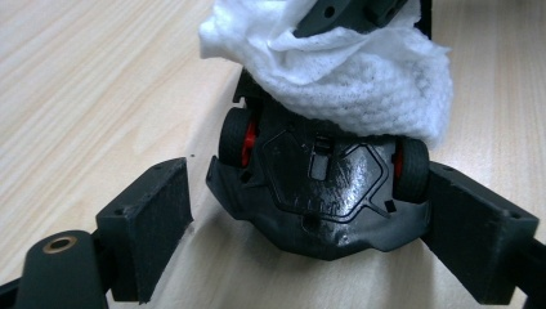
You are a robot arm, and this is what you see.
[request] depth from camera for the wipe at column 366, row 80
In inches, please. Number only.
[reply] 3
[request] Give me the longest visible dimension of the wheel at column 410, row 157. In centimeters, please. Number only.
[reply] 2
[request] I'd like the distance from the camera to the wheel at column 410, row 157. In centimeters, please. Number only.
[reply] 8
